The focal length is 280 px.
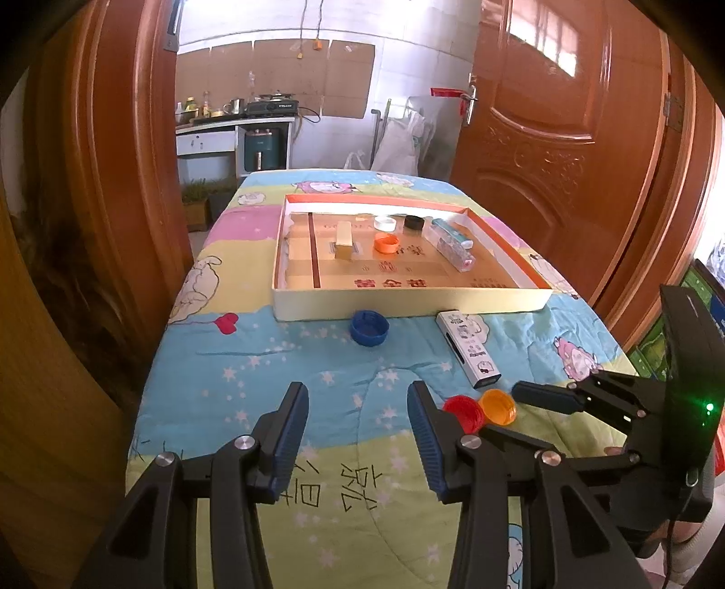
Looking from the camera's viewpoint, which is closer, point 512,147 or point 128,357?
point 128,357

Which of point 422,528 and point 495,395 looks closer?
point 422,528

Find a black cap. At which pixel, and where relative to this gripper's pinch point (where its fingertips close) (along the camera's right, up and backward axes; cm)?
[415, 222], offset (8.0, 17.2, -25.3)

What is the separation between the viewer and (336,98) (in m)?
1.588

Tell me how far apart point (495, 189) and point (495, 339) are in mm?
823

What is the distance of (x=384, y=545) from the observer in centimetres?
11.2

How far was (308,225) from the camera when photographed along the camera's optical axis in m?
0.358

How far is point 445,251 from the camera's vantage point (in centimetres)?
33.1

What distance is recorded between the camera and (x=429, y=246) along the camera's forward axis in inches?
13.68

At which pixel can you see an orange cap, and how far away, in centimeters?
(385, 242), 33.0 centimeters

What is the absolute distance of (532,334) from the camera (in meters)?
0.253

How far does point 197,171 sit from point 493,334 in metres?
2.135

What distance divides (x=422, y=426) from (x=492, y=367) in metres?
0.136

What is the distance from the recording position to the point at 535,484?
2.31 inches

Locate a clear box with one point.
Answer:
[450,244]

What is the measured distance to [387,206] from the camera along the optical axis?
0.402 m

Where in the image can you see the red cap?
(461, 410)

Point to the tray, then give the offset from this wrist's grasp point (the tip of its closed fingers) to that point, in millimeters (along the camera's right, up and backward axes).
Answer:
(408, 308), offset (42, 42, -110)

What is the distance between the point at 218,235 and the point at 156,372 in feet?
0.695

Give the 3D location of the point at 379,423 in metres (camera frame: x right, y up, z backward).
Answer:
(0.012, -0.069, -0.171)

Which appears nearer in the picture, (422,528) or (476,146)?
(422,528)

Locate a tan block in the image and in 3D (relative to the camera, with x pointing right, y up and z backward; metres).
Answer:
[344,238], at (-0.018, 0.085, -0.295)

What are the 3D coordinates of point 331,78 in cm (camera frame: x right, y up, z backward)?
(-21.0, 173.9, -146.8)
